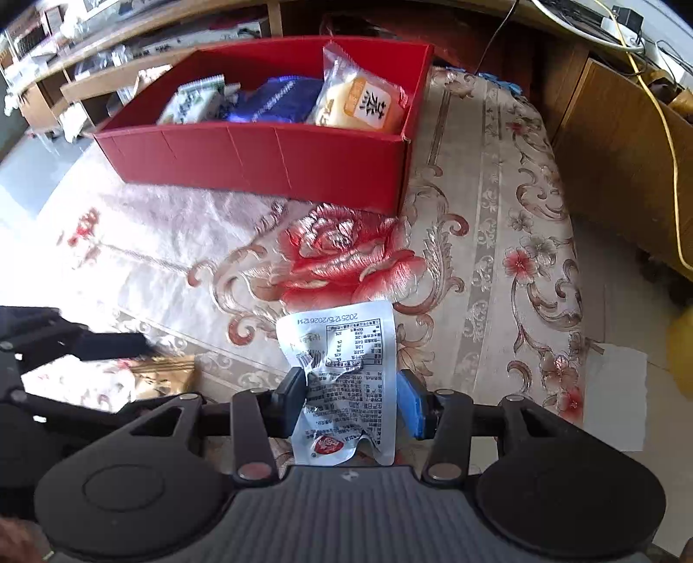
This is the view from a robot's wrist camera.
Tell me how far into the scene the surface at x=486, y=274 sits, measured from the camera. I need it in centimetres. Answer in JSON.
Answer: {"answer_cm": 19.9}
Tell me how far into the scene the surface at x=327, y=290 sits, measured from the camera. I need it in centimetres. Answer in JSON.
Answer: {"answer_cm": 20.0}
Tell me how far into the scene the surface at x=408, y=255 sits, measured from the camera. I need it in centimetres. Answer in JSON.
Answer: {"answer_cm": 20.8}
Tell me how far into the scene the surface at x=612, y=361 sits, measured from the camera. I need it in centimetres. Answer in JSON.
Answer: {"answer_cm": 40.3}
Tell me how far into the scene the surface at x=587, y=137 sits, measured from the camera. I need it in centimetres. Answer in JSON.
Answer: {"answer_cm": 28.1}
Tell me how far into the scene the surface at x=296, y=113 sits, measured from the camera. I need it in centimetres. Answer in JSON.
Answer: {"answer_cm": 21.0}
